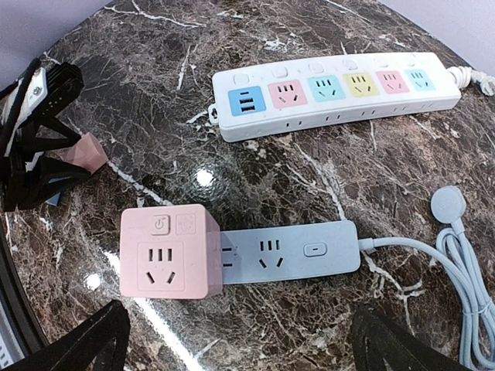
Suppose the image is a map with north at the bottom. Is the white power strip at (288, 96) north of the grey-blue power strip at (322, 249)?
no

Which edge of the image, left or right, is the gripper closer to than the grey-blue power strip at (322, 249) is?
left

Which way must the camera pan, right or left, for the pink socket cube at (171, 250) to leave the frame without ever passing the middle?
right

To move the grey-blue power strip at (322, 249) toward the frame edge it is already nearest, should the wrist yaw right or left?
left

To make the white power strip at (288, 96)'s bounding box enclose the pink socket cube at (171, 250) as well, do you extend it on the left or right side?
left

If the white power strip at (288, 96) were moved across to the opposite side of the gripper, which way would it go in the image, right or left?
left

